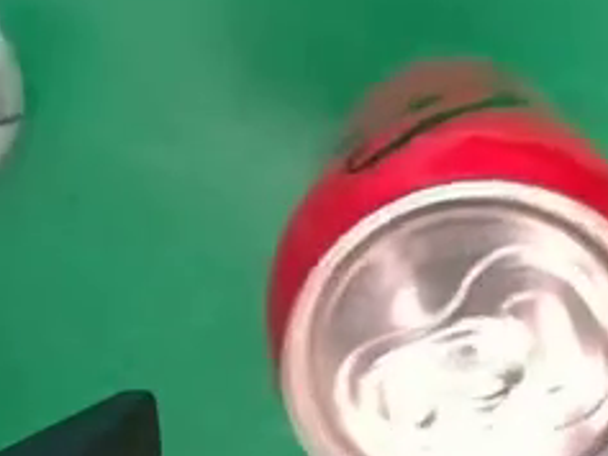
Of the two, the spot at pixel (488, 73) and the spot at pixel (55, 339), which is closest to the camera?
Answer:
spot at pixel (488, 73)
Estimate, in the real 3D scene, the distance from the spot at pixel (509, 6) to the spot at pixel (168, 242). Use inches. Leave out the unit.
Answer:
4.9
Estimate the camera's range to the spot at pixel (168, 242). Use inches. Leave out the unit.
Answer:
10.5
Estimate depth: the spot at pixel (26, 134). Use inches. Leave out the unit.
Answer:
10.4
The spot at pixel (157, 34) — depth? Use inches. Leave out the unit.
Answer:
9.9
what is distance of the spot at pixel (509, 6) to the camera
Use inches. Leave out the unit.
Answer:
9.2
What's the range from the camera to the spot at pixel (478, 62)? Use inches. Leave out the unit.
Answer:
9.4
